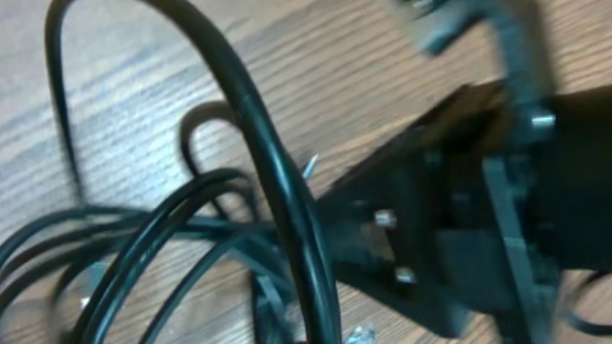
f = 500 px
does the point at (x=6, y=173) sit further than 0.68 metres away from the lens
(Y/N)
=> N.
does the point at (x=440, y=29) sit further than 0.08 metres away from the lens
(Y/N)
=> Y.
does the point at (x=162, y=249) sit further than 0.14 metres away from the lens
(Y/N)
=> Y.
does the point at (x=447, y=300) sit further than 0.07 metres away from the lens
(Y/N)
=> Y.
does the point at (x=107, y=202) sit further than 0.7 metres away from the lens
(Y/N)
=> N.
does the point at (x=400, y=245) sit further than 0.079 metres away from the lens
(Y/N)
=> Y.
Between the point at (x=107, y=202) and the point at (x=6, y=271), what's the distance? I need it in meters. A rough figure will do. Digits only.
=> 0.07
